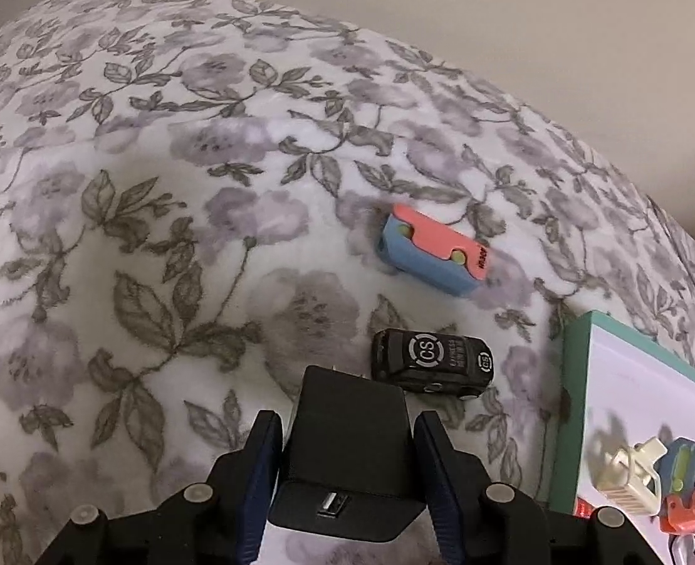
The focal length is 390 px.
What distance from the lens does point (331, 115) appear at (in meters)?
0.301

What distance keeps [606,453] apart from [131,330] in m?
0.320

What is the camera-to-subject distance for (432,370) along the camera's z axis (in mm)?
187

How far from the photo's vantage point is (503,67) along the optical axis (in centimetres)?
39.8

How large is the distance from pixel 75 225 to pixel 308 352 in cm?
17.4

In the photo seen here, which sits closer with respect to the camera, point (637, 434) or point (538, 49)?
point (637, 434)

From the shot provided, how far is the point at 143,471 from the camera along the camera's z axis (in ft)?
0.499

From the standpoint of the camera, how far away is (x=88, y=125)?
247 mm

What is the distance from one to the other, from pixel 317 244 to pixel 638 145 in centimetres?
48.0

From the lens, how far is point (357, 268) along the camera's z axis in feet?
0.769

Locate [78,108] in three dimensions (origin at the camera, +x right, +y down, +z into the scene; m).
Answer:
(-0.235, -0.161, 0.254)

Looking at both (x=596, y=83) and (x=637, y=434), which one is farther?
(x=596, y=83)

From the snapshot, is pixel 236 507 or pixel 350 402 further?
pixel 350 402

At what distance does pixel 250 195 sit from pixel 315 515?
199 millimetres

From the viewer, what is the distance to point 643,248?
34.2cm

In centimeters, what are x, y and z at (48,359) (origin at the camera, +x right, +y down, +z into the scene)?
(-16.6, 3.7, 16.3)

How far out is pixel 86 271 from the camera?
0.192 meters
